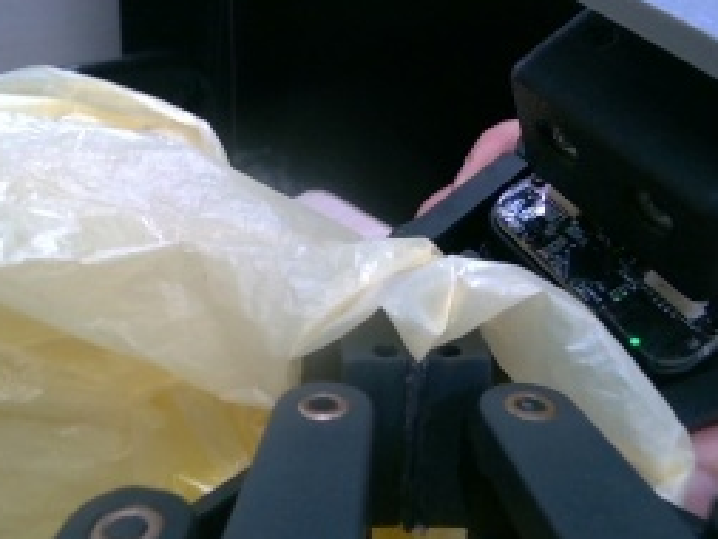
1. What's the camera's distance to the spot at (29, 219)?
10.2 cm
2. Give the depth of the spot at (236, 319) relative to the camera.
9.9 cm
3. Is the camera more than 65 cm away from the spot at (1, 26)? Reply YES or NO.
YES
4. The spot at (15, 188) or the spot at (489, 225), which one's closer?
the spot at (15, 188)
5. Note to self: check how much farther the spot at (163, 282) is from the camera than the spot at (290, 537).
4.7 cm
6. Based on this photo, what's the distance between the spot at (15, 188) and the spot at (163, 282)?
3.4 cm
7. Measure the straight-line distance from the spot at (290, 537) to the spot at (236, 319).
5.0 cm
